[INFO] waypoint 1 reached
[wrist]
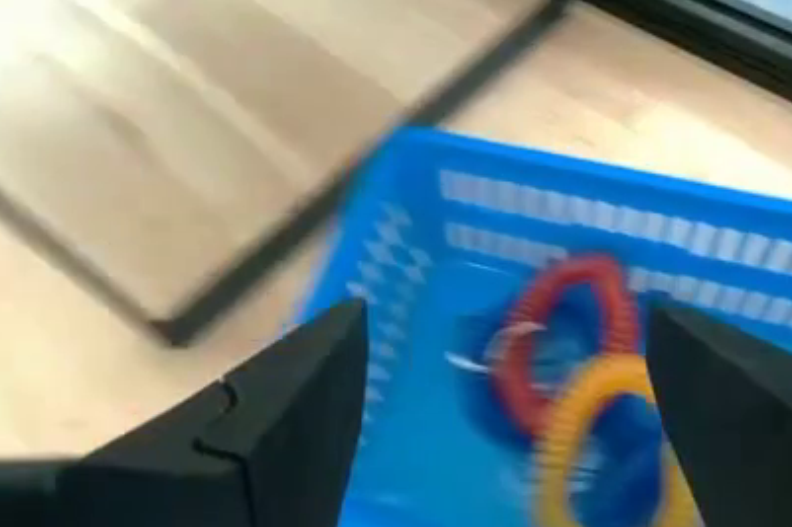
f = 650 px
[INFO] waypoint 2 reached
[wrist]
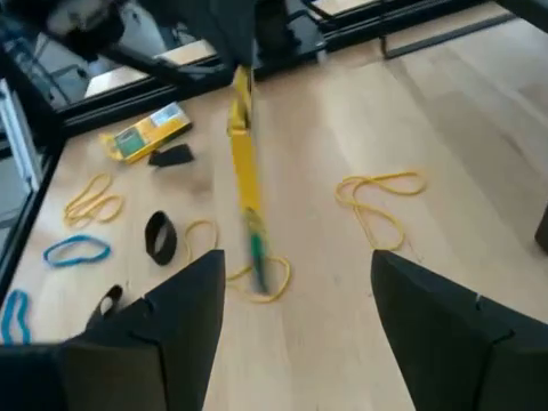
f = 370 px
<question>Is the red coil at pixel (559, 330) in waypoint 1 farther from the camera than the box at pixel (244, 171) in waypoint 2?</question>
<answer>Yes</answer>
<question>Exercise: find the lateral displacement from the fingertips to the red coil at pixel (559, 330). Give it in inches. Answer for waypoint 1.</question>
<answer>right 0.9</answer>
